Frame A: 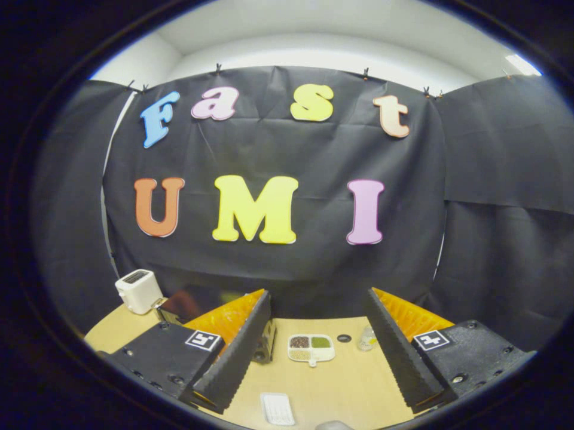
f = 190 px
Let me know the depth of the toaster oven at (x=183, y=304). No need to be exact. 20 inches
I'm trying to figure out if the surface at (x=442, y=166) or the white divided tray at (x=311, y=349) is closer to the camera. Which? The white divided tray at (x=311, y=349)
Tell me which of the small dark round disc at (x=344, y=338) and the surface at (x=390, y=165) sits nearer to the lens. The small dark round disc at (x=344, y=338)
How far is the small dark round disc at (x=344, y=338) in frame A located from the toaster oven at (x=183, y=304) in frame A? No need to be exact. 23 inches
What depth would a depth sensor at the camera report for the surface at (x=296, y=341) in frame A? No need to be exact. 21 inches
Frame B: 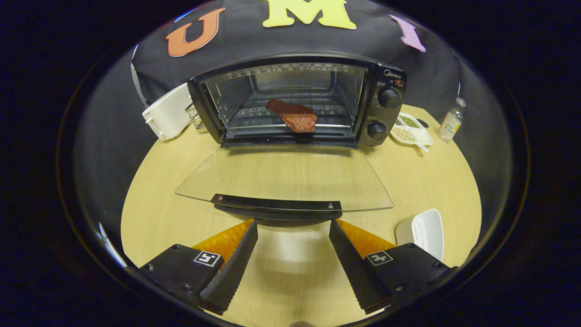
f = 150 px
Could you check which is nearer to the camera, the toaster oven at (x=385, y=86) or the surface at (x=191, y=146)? The toaster oven at (x=385, y=86)
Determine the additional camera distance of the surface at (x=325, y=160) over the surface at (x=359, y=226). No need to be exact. 4 inches
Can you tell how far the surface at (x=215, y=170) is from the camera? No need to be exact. 10 inches
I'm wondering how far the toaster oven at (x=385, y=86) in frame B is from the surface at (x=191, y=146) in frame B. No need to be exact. 18 inches
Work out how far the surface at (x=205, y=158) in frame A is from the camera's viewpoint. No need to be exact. 30 inches
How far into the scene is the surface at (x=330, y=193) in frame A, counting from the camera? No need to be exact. 30 inches
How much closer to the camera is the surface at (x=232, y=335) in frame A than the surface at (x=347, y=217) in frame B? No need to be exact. 4 inches
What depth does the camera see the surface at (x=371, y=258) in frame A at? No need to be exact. 30 inches
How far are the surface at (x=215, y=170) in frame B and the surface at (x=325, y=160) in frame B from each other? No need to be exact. 9 inches
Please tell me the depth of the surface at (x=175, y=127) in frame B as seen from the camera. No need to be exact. 13 inches
